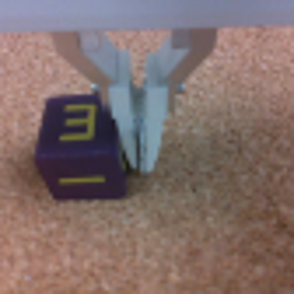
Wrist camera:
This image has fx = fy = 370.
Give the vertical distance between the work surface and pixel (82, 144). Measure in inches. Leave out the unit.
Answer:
1.1
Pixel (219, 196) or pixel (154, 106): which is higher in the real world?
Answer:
pixel (154, 106)
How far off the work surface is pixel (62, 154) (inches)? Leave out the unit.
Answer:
1.1
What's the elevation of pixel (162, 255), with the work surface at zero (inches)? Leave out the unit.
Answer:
0.0
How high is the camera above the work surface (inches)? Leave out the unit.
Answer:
6.0
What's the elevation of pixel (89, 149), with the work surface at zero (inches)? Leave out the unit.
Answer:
1.1
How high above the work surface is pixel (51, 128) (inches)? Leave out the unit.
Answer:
1.2
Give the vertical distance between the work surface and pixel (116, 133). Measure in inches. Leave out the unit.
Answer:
1.1
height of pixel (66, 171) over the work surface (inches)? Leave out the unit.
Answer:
0.6
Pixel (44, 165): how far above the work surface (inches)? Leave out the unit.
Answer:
0.9
